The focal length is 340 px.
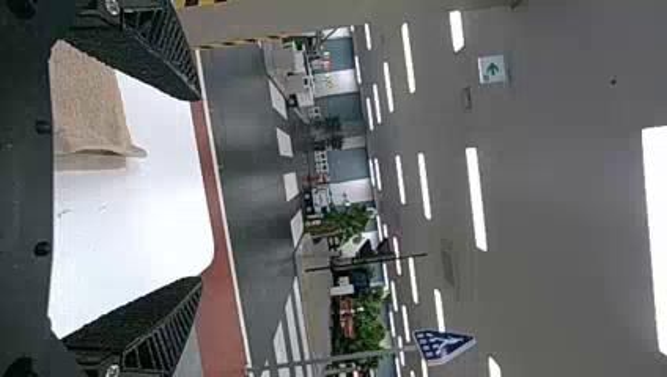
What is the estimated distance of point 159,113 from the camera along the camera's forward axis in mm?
514

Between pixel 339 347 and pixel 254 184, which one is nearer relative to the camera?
pixel 254 184

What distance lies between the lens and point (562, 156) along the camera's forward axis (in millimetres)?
2492

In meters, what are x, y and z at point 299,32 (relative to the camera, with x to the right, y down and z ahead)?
(-0.316, -1.257, 2.757)

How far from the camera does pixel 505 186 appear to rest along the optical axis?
11.187 feet

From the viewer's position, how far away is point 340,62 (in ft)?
32.554

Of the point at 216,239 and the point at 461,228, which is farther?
the point at 461,228

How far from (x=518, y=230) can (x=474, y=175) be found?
1.007 meters

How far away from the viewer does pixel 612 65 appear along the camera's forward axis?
194.5 cm

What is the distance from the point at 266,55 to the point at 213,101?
12.061 ft

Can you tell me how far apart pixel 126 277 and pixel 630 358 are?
9.410 ft

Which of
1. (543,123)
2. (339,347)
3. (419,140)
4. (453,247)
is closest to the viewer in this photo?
(543,123)

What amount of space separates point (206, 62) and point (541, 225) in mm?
3391

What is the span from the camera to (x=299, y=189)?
895.5cm

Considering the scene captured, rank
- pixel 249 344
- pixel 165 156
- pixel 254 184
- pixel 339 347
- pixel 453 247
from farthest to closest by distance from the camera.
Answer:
pixel 339 347
pixel 453 247
pixel 254 184
pixel 249 344
pixel 165 156

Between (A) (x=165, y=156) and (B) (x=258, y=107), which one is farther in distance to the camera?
(B) (x=258, y=107)

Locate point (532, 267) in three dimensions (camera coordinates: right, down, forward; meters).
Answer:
(1.788, 0.747, 3.130)

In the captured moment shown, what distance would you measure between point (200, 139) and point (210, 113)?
420mm

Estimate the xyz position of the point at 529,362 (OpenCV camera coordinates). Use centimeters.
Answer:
(193.4, 177.9, 343.2)

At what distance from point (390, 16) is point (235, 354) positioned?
315.0 centimetres

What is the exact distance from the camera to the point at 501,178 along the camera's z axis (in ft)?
11.436

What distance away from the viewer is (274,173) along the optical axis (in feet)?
19.655

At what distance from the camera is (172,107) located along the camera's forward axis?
55.6 centimetres
